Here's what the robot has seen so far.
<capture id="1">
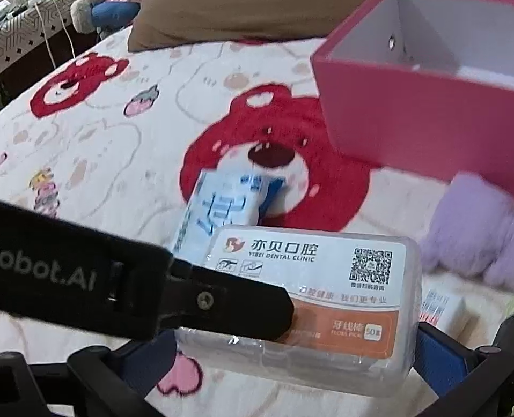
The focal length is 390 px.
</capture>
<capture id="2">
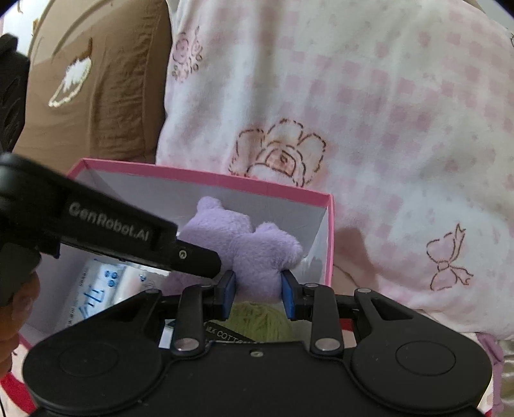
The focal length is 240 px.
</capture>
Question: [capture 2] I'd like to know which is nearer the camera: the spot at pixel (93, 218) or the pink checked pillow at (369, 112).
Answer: The spot at pixel (93, 218)

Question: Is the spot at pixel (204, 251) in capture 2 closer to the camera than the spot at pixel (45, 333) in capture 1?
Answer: Yes

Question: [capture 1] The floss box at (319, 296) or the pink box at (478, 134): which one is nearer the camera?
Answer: The floss box

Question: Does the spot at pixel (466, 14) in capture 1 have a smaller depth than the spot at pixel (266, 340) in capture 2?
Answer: No

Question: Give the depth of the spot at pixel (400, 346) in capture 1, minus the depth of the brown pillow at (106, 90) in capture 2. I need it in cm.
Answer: -14.8cm

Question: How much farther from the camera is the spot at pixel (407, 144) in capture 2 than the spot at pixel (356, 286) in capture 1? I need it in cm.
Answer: 5.8cm

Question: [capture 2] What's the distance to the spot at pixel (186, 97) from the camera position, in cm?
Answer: Roughly 24.4cm

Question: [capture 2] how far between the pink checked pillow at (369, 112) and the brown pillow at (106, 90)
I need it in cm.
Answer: Roughly 34.3cm

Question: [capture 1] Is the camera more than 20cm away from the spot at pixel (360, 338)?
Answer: No

